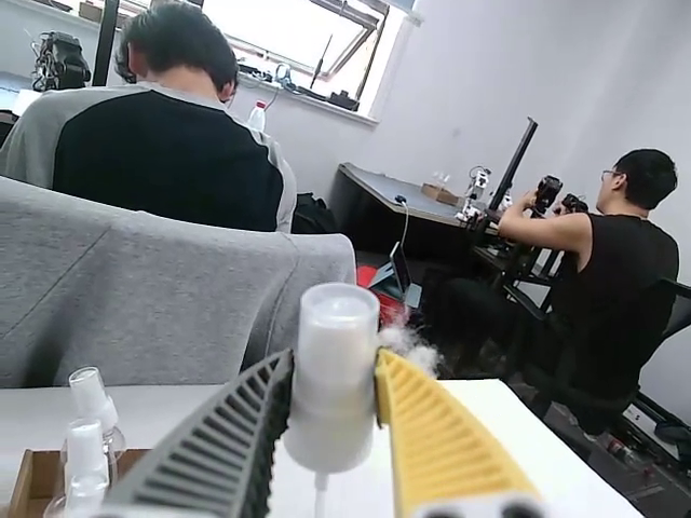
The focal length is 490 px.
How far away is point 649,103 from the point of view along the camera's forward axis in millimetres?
3132

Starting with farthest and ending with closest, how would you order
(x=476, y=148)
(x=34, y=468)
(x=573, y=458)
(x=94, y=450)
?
(x=476, y=148)
(x=573, y=458)
(x=34, y=468)
(x=94, y=450)

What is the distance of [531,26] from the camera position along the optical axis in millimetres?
3138

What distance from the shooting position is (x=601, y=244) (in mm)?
1764

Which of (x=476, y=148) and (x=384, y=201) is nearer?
(x=384, y=201)

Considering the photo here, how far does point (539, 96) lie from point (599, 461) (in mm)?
2326

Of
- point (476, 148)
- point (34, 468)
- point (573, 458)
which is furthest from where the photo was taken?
point (476, 148)

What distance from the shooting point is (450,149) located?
3277mm

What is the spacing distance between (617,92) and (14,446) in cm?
383.0

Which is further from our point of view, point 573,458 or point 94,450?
point 573,458

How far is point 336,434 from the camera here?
122 mm

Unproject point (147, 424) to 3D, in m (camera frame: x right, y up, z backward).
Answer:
(-0.205, -0.171, -0.508)

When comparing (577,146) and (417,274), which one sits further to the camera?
(577,146)

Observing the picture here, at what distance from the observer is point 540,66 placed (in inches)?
129.14

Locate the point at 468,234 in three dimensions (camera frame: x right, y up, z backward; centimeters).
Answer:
(68.6, 14.0, -270.4)

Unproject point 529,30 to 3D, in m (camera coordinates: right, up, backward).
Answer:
(1.190, 1.473, -3.146)

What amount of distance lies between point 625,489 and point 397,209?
5.498 ft

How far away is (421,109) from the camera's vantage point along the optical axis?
10.119ft

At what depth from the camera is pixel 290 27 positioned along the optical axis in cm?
274.9

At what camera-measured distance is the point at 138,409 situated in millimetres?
523

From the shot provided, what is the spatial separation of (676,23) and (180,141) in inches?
136.65

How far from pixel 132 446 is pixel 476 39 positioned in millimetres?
3169

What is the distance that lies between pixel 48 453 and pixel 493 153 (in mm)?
3408
